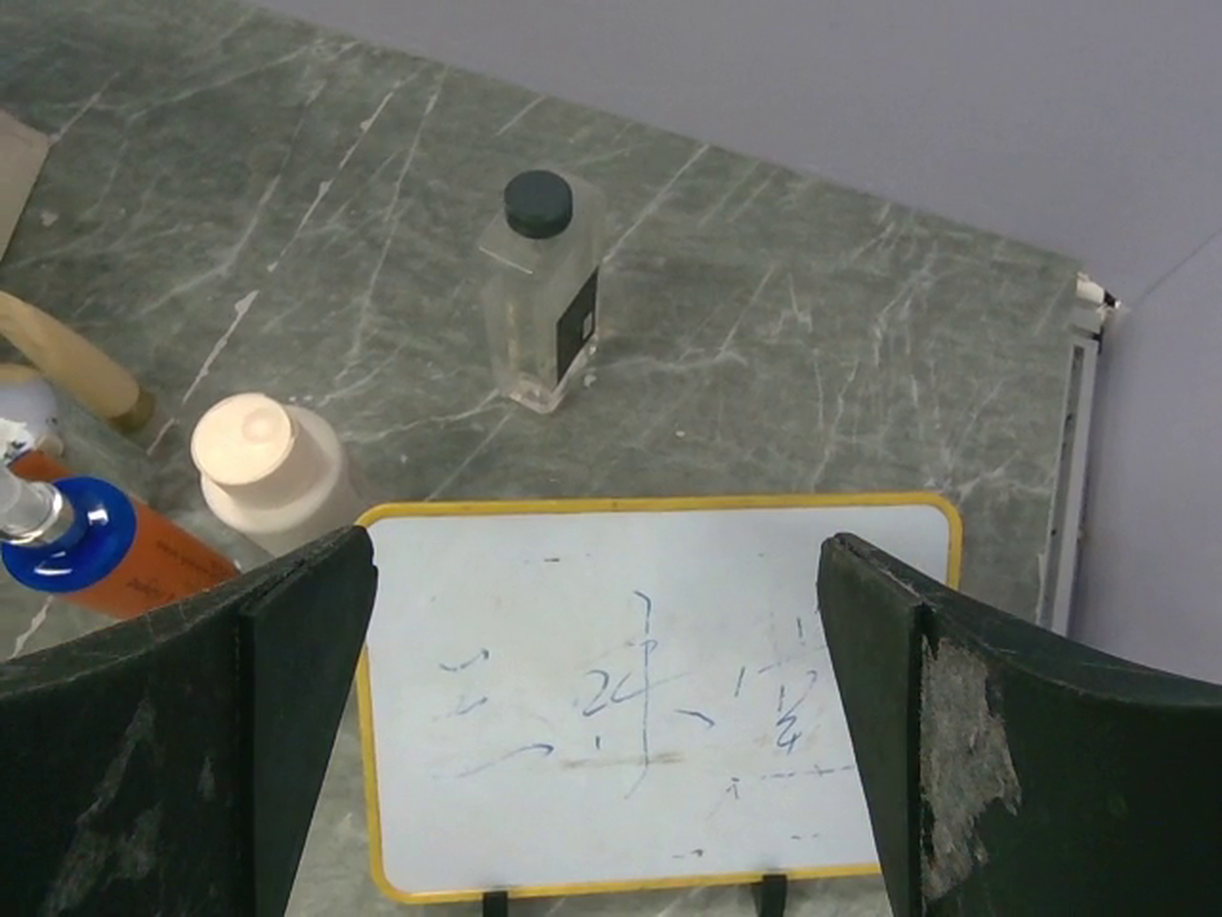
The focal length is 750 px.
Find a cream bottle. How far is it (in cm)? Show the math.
Position in the image: (273, 467)
Edges: (205, 499), (337, 439)
Span in pixels = √((337 - 205)² + (499 - 439)²) = 145 px
Real span ≈ 6.9 cm
Distance from the camera = focal length × real span / span in pixels = 750 × 6.9 / 145 = 35.7 cm
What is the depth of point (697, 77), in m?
0.59
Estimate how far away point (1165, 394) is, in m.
0.53
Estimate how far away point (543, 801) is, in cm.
38.1
